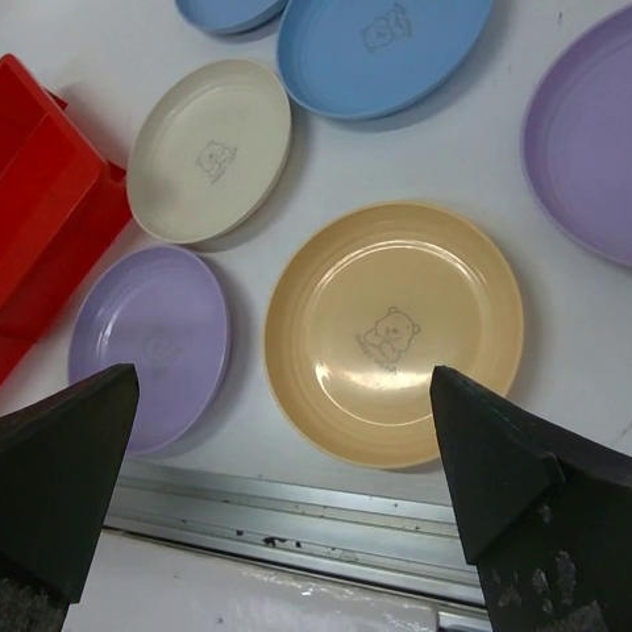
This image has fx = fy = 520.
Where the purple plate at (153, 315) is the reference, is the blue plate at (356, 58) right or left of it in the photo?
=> right
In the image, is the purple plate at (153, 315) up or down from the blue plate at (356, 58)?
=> down
